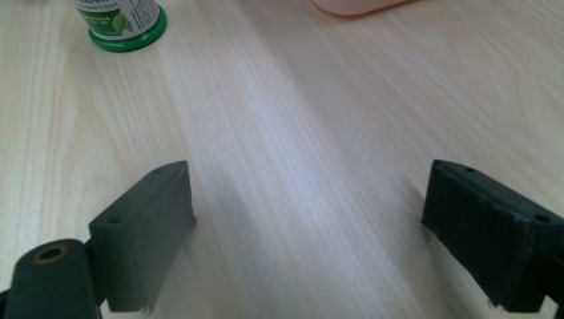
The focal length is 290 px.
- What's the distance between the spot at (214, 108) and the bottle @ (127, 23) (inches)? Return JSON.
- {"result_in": 2.4}
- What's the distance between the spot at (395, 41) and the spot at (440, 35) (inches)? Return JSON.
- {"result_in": 0.9}
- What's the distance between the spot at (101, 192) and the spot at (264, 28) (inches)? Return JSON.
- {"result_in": 4.3}
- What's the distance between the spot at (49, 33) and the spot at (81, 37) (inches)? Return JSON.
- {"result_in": 0.7}
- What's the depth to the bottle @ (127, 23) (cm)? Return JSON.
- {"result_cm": 13.6}
